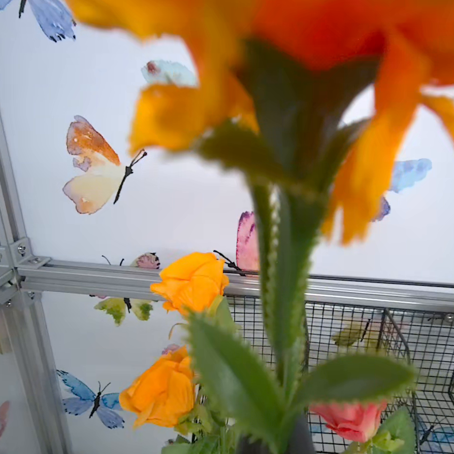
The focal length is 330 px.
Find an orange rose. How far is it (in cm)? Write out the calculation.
Pixel: (157, 396)
Opposite edges: (145, 371), (184, 414)
Apparent size = √((184 − 145)² + (414 − 371)²) = 58 px
True size ≈ 4.8 cm
Depth = focal length × true size / apparent size = 330 × 4.8 / 58 = 27.3 cm
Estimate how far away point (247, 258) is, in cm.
44.6
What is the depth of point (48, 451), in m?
0.54
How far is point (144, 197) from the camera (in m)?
0.42
